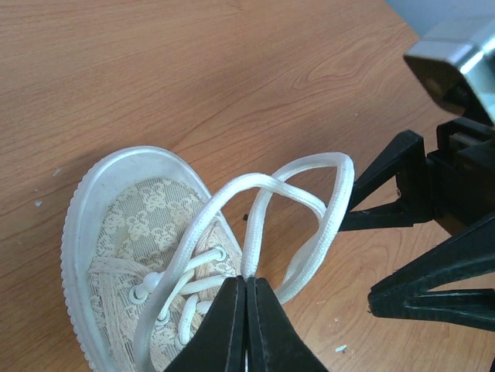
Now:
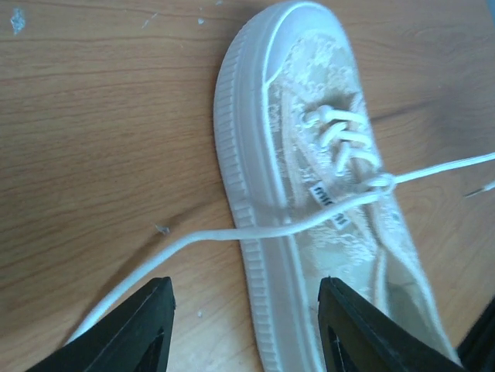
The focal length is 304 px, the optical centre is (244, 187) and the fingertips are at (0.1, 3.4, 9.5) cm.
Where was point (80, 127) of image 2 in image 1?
out of view
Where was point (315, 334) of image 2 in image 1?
out of view
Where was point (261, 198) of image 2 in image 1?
out of view
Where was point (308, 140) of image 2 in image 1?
[142, 321]
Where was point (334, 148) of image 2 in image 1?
[176, 313]
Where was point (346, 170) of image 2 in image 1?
[192, 333]
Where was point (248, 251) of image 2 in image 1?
out of view
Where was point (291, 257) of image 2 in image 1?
out of view
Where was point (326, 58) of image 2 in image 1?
[160, 200]
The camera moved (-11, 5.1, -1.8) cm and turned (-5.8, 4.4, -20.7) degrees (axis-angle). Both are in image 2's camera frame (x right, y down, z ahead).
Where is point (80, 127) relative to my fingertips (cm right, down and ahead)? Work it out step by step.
Match in image 1: out of view, so can't triangulate
Depth by eye ≈ 14.9 cm
Right of the camera ≈ -8.2 cm
Down from the camera ≈ -3.0 cm
Offset = (right, down, depth) - fingertips = (-8.2, -3.0, 14.9) - (0.1, 3.4, 9.5) = (-8.3, -6.4, 5.4) cm
Between the fingers? no
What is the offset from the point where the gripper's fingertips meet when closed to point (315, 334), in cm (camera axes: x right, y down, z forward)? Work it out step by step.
Match in image 1: out of view, so can't triangulate
Depth by eye ≈ 15.0 cm
Right of the camera = (x - centre x) · depth / focal length = (315 - 244) · 15.0 / 304 = 3.5 cm
Down from the camera = (y - centre y) · depth / focal length = (334 - 187) · 15.0 / 304 = 7.3 cm
Offset = (right, down, depth) - fingertips = (3.5, 7.3, 15.0) - (0.1, 3.4, 9.5) = (3.4, 3.9, 5.5) cm
Between the fingers? no
